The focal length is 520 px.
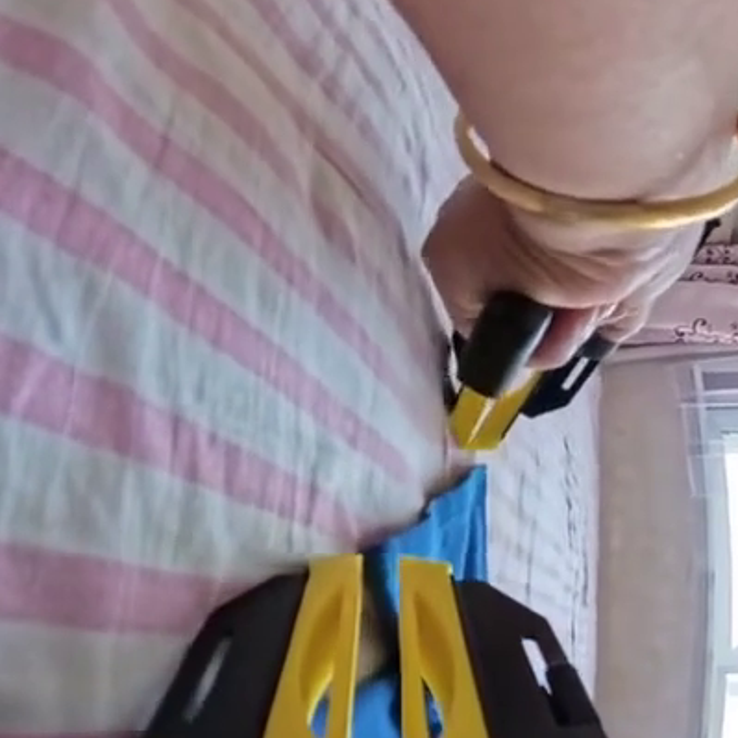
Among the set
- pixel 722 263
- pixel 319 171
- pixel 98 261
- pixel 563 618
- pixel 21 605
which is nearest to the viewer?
pixel 21 605

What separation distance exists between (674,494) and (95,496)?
106.25 inches

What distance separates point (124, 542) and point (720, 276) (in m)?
2.853

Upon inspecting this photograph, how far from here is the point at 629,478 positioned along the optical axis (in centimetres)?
239.9

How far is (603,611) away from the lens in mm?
2168

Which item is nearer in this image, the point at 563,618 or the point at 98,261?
the point at 98,261

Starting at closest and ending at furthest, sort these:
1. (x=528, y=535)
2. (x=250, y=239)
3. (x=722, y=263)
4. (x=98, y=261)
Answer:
1. (x=98, y=261)
2. (x=250, y=239)
3. (x=528, y=535)
4. (x=722, y=263)

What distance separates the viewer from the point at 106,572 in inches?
5.28

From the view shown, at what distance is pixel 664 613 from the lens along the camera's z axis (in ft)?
6.716

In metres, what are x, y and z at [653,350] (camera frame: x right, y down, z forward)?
(1.481, -0.185, 2.579)

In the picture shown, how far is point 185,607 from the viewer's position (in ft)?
0.513

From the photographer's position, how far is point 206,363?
194 millimetres

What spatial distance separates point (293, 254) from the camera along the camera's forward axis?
0.863ft

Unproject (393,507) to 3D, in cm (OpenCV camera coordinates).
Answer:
(1.5, 8.6, 31.9)

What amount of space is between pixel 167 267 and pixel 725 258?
114.17 inches

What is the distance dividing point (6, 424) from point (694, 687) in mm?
2744

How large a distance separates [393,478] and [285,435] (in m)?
0.115

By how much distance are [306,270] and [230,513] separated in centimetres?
13.4

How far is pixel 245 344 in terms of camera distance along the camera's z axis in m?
0.217

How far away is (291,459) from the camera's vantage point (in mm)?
231

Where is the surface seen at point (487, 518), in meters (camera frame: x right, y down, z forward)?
(0.125, 0.150, 0.518)

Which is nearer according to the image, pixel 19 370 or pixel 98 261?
pixel 19 370

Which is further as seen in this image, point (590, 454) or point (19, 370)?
point (590, 454)
